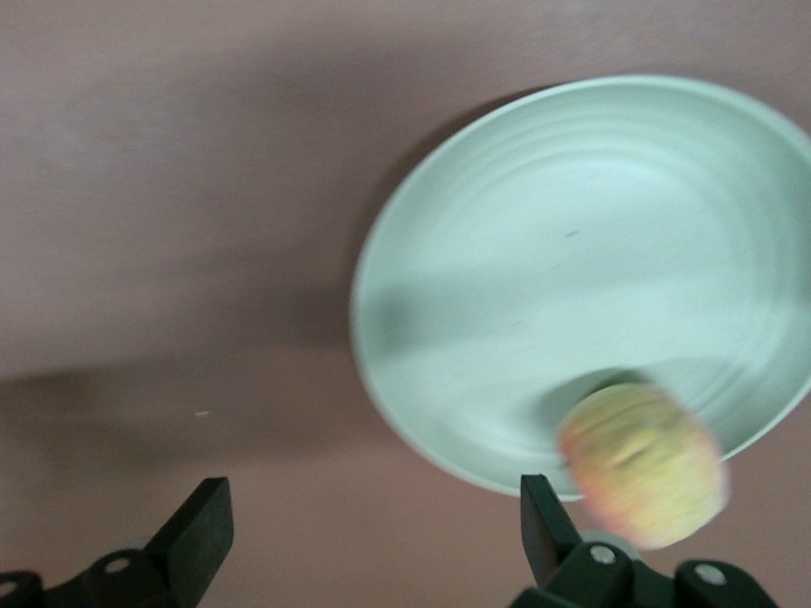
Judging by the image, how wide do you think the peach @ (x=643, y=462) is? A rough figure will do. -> 3 in.
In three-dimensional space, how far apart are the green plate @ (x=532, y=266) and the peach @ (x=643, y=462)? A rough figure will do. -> 4 in.
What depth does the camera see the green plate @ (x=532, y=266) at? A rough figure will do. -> 10 in.
